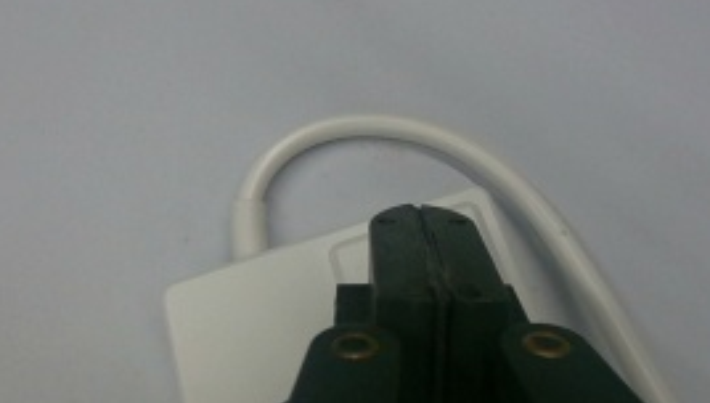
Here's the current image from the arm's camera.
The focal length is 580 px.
Q1. If I drew a straight line from pixel (600, 33) to the power strip at (245, 324), how long would it be? [millimetres]
A1. approx. 142 mm

Q2. From the viewpoint of this shot, is pixel (581, 157) under 80 mm away? (Y/N)
A2. N

Q3. Where along the depth axis is pixel (464, 80), counting from the camera? [millimetres]
A3. approx. 182 mm

